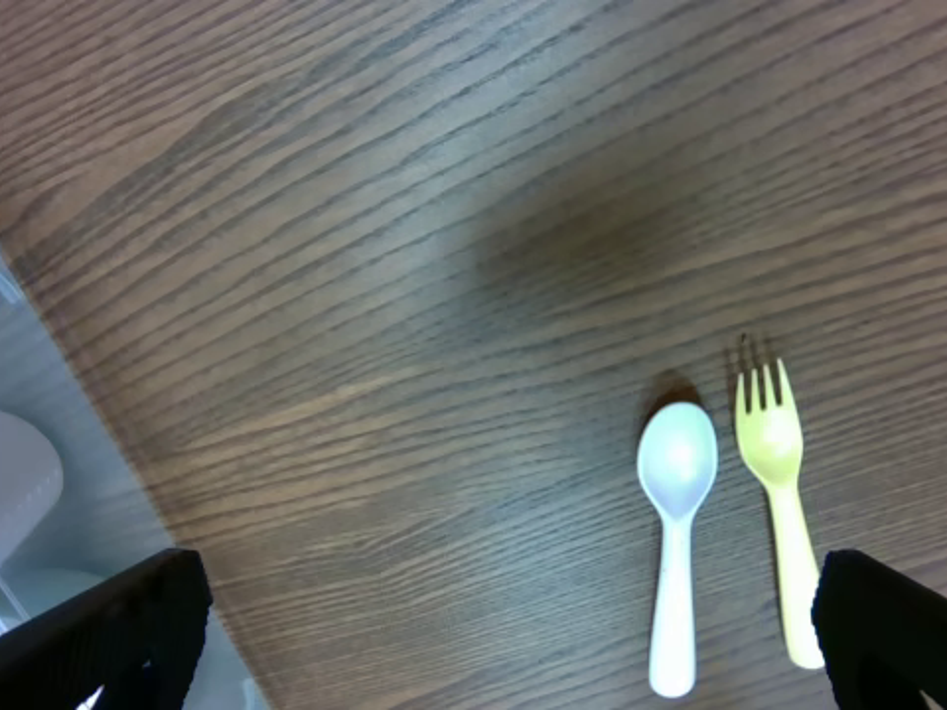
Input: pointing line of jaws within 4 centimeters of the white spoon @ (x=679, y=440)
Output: No.
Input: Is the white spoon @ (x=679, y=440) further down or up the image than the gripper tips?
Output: Up.
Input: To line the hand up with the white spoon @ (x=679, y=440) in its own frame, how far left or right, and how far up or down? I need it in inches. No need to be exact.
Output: Right by 3 inches / down by 3 inches.
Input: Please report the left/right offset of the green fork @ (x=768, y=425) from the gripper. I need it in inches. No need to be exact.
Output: Right by 4 inches.
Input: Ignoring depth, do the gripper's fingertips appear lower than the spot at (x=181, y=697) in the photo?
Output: No.
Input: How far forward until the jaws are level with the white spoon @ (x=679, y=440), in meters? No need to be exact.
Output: About 0.15 meters.
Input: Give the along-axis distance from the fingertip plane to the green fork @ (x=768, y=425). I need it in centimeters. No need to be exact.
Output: About 15 centimeters.
